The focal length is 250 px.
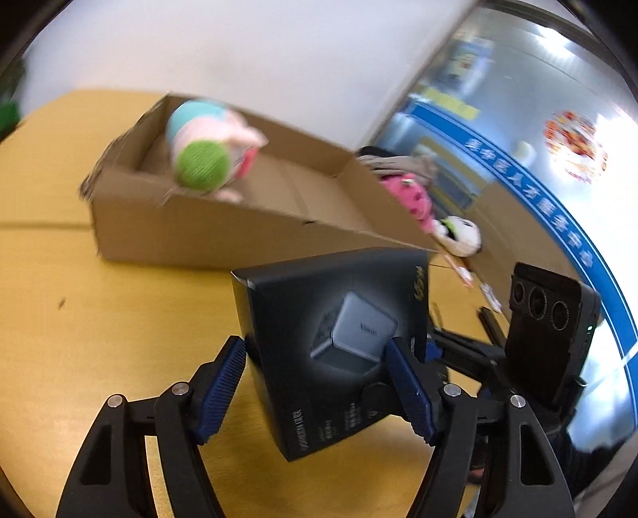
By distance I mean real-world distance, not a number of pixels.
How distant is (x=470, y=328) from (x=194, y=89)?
1133 millimetres

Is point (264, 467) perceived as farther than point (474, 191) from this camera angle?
No

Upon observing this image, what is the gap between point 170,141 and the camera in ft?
0.813

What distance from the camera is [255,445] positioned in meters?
0.133

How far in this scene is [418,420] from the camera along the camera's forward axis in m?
0.071

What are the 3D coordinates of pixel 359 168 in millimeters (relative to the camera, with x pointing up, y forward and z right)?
(250, 533, 103)

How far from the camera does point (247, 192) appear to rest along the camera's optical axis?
0.343m

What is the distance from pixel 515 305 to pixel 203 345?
0.816 ft

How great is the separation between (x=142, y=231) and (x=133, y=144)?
150 mm

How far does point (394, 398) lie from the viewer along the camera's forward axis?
0.115 metres

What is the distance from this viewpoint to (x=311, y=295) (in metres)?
0.106

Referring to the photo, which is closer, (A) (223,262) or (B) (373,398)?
(B) (373,398)

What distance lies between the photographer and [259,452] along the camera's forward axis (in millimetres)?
131

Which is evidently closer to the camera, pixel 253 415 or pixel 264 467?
pixel 264 467

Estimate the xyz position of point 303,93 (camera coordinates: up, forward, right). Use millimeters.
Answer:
(759, 825, -50)

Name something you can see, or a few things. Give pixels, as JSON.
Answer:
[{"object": "counter", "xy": [80, 319]}]

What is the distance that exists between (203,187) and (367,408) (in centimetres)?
25.4

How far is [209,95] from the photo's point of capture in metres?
0.679
